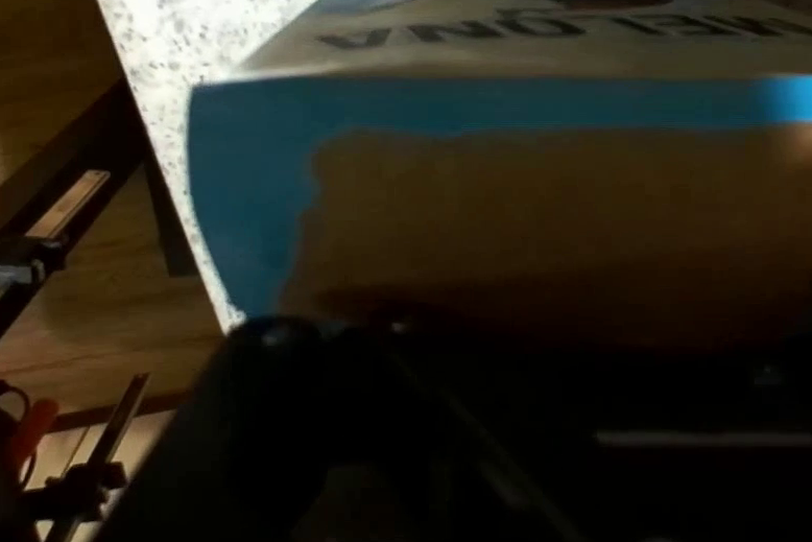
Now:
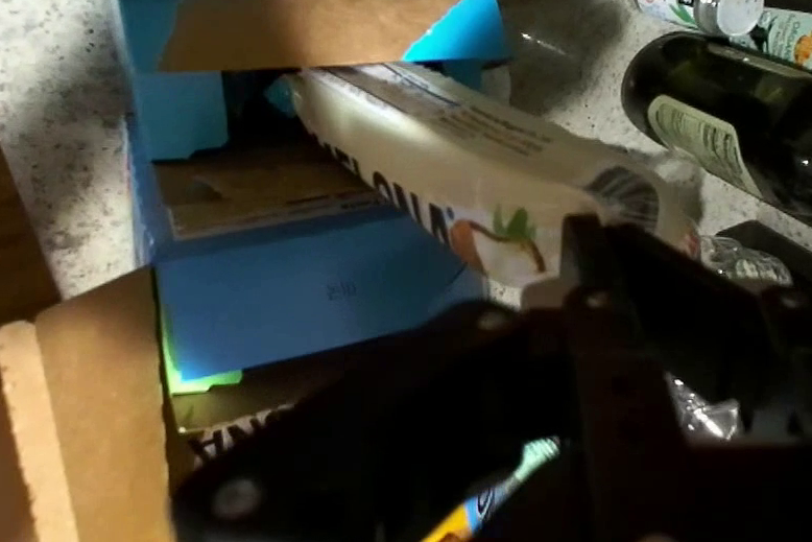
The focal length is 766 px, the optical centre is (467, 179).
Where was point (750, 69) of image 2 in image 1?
out of view
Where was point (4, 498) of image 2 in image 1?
hidden
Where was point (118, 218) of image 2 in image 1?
hidden
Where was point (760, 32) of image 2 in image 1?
out of view
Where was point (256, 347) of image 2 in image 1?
out of view
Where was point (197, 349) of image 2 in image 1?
out of view
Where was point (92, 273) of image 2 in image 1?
hidden
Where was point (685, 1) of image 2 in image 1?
out of view
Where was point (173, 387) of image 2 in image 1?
out of view
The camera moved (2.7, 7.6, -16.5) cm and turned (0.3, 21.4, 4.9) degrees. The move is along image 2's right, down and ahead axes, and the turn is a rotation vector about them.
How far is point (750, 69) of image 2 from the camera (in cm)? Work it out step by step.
Match in image 1: out of view, so can't triangulate
Estimated depth ≈ 54.6 cm
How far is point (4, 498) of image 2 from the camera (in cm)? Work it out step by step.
Match in image 1: hidden, so can't triangulate
Estimated depth ≈ 109.3 cm
